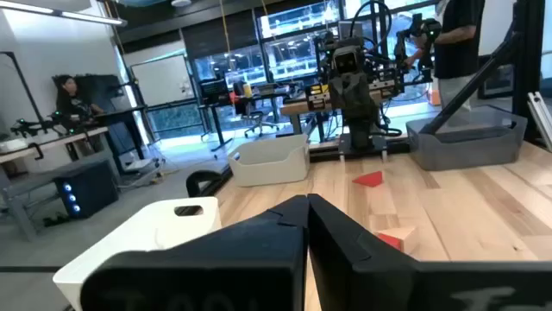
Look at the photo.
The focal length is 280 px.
The real-world width of the white bin at (280, 162) is close to 19.3 centimeters.
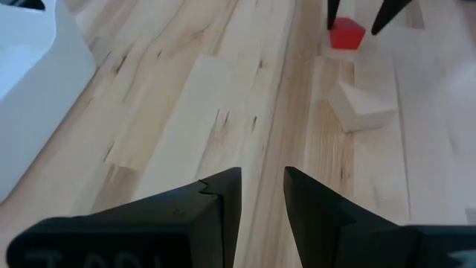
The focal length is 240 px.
The real-world width of the red block at (347, 32) is close to 3.7 centimeters.
